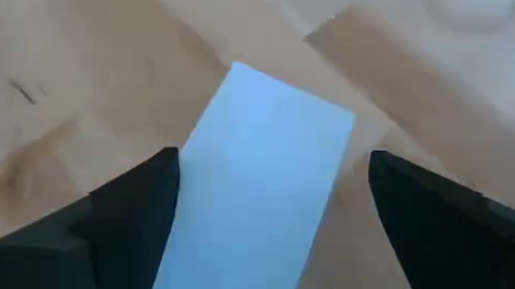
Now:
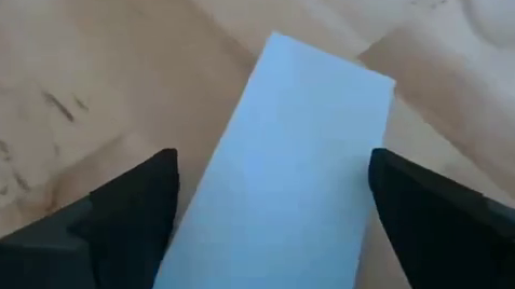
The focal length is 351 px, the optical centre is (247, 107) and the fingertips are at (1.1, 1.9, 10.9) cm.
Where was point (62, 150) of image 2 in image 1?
[22, 130]
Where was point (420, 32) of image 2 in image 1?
[369, 14]
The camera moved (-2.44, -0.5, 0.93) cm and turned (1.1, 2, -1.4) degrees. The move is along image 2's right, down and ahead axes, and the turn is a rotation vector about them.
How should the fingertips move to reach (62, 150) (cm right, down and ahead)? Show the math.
Match in image 1: (22, 130)
Lens distortion: small
Corrected for the turn = (22, 130) rotated by (-1.1, -2, 1.4) degrees = (3, 132)
Disparity in x = 3 - 62 = -59 px
Pixels from centre = 3 - 247 = -244 px
Depth = (focal length * move right - pixels from centre * move ahead) / disparity = (351 * (-2.44) - (-244) * 0.93) / (-59) = (-856.44 - (-226.92)) / (-59) = -629.52 / (-59) = 10.7 cm
Right of the camera = (x - centre x) * depth / focal length = (62 - 247) * 10.7 / 351 = -5.6 cm
Down from the camera = (y - centre y) * depth / focal length = (150 - 107) * 10.7 / 351 = 1.3 cm
Offset = (right, down, depth) - fingertips = (-5.6, 1.3, 10.7) - (1.1, 1.9, 10.9) = (-6.7, -0.6, -0.2) cm
Between the fingers? no
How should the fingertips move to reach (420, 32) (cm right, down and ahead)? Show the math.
Match in image 1: (369, 14)
Lens distortion: small
Corrected for the turn = (369, 14) rotated by (-1.1, -2, 1.4) degrees = (357, 25)
Disparity in x = 357 - 420 = -63 px
Pixels from centre = 357 - 247 = 110 px
Depth = (focal length * move right - pixels from centre * move ahead) / disparity = (351 * (-2.44) - 110 * 0.93) / (-63) = (-856.44 - 102.3) / (-63) = -958.74 / (-63) = 15.2 cm
Right of the camera = (x - centre x) * depth / focal length = (420 - 247) * 15.2 / 351 = 7.5 cm
Down from the camera = (y - centre y) * depth / focal length = (32 - 107) * 15.2 / 351 = -3.2 cm
Offset = (right, down, depth) - fingertips = (7.5, -3.2, 15.2) - (1.1, 1.9, 10.9) = (6.4, -5.1, 4.3) cm
Between the fingers? no
